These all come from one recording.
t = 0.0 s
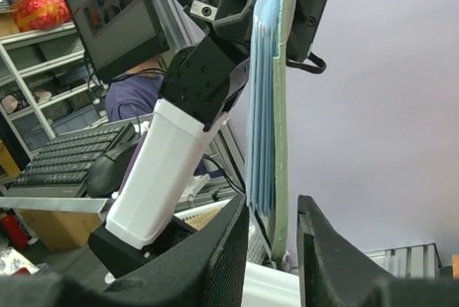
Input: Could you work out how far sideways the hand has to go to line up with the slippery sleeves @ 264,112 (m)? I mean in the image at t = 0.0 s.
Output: left: 0.002 m
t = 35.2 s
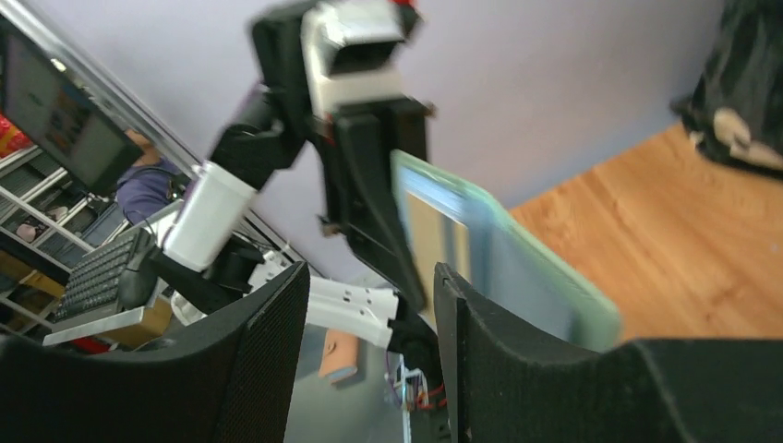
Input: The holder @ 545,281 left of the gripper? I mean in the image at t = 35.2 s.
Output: nope
